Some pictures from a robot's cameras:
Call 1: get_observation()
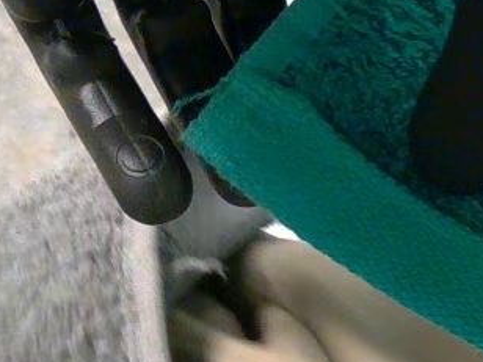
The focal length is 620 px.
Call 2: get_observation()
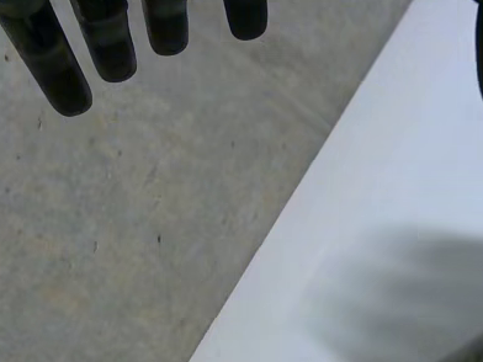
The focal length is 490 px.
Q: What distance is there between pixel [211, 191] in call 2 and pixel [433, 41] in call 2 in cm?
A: 26.5cm
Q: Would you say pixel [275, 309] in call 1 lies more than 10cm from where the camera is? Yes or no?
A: Yes
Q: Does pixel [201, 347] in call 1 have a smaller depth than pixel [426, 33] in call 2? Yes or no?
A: Yes
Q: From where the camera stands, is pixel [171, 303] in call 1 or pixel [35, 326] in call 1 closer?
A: Pixel [35, 326] in call 1
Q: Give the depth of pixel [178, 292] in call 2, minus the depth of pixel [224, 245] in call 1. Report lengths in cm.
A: 33.2cm
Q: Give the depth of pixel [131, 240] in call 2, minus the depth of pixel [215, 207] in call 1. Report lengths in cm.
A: 32.7cm
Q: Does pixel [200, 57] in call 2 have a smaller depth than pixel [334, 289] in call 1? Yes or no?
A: No
